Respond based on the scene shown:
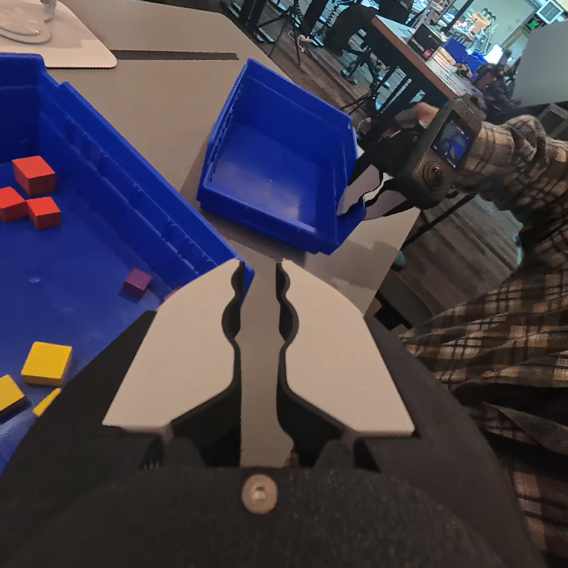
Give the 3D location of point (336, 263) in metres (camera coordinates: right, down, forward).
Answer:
(0.085, -0.033, 0.512)

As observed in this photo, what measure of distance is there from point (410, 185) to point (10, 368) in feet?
1.214

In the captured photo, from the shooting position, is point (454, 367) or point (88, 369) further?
point (454, 367)

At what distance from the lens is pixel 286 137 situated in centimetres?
58.7

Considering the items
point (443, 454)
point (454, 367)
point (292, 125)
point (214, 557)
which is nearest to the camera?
point (214, 557)

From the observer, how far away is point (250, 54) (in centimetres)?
77.2

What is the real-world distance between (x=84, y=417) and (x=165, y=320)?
3.3 cm

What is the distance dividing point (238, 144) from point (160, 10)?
16.25 inches

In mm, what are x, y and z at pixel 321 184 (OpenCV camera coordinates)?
(69, -190, 586)

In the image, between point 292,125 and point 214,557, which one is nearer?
point 214,557

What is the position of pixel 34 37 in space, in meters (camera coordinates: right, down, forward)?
(-0.345, -0.339, 0.395)

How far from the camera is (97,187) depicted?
30.2 centimetres

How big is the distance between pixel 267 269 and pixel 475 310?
1.009 feet

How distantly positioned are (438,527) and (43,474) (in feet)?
0.221

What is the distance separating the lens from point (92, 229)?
31.1cm

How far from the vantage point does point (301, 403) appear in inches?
2.71

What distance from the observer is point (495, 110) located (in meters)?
1.669

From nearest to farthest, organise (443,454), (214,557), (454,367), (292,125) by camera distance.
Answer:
(214,557)
(443,454)
(454,367)
(292,125)

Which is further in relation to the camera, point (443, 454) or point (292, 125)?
point (292, 125)

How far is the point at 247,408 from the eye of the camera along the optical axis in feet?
0.999

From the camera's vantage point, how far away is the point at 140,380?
70 mm

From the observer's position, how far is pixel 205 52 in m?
0.653

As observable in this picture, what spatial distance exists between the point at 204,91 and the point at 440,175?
48.5 cm
